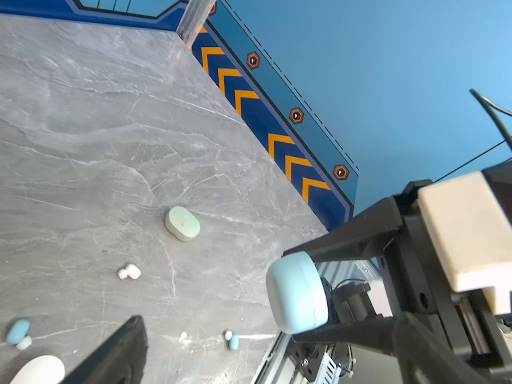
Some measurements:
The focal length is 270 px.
[INFO] the case at <295, 294> left/right of gripper: Right
[INFO] gripper advance to level with the case at <295, 294>: 4.1 cm
